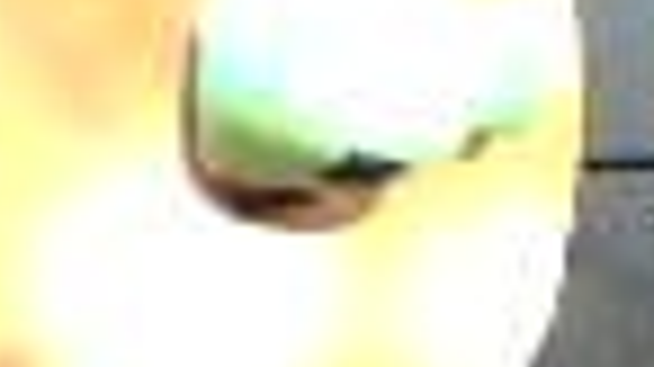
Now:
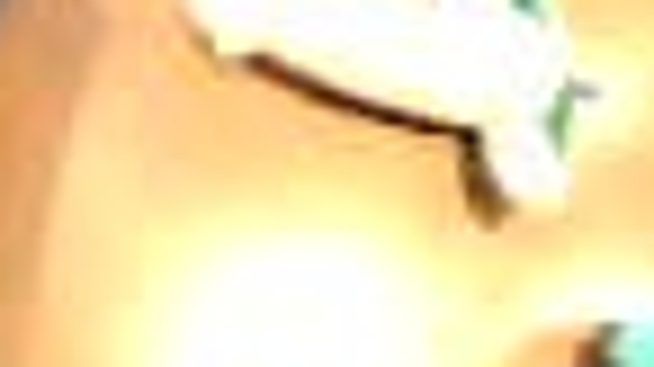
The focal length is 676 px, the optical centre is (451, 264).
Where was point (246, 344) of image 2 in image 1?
out of view
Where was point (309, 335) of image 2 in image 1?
out of view
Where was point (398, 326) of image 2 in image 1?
out of view
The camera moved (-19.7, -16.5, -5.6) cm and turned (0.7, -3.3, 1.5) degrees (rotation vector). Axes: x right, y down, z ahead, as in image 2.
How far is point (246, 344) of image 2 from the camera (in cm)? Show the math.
Match in image 1: out of view, so can't triangulate
Depth by eye ≈ 31.9 cm
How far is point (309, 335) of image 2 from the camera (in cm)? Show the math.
Match in image 1: out of view, so can't triangulate
Depth by eye ≈ 33.3 cm
